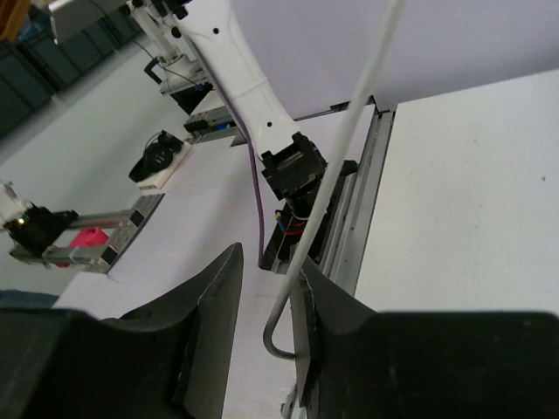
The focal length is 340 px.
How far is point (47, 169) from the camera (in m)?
2.024
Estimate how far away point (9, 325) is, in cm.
3.3
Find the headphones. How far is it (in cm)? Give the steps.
Position in the image: (160, 152)
Endpoints: (137, 182), (171, 135)
Span in pixels = √((171 − 137)² + (182 − 135)²) = 58 px
Real span ≈ 15.4 cm
Distance from the camera = focal length × real span / span in pixels = 340 × 15.4 / 58 = 90.3 cm
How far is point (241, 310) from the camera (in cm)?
49.2
